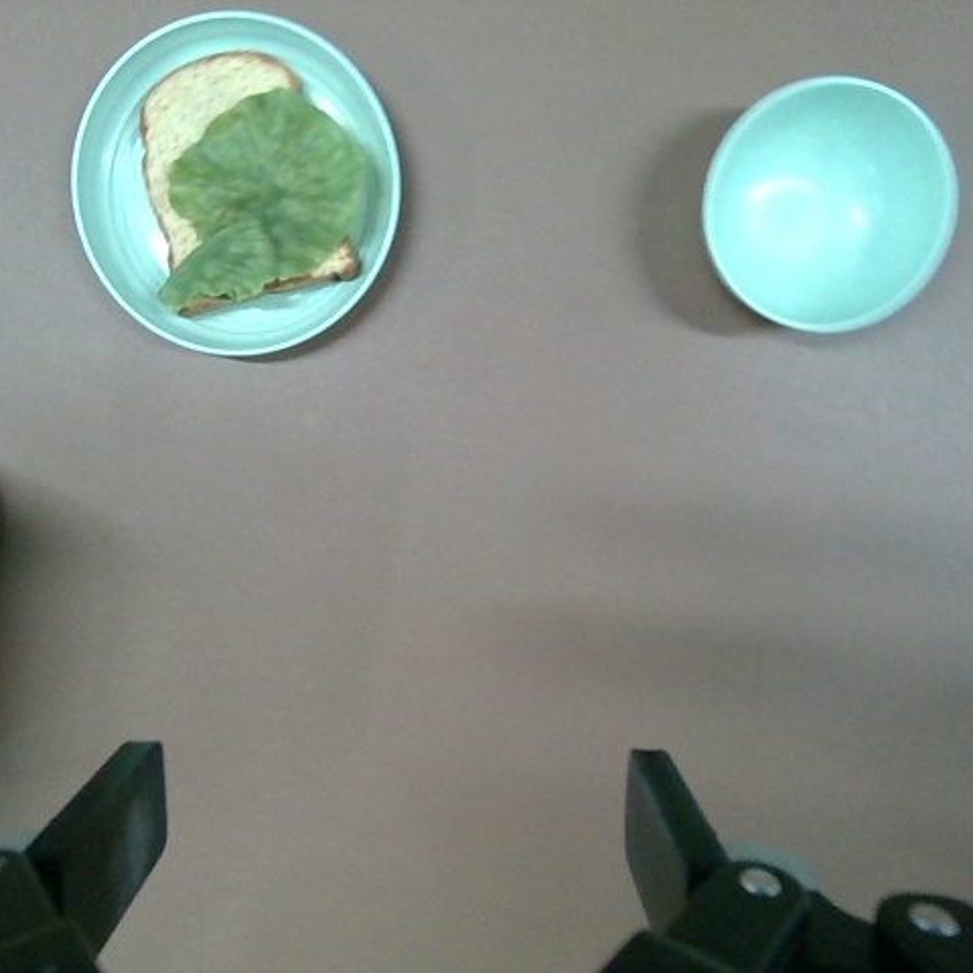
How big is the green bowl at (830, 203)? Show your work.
Real span: about 13.6 cm
Edges: (831, 78), (831, 331)
Apparent span = 331 - 78 = 253 px
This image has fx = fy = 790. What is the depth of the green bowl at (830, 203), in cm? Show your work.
Distance from the camera = focal length * real span / apparent span = 790 * 13.6 / 253 = 42.5 cm
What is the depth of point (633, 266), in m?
0.489
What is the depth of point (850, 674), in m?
0.517
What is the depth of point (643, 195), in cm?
48.3
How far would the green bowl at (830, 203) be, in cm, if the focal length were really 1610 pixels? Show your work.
Distance from the camera = focal length * real span / apparent span = 1610 * 13.6 / 253 = 86.5 cm
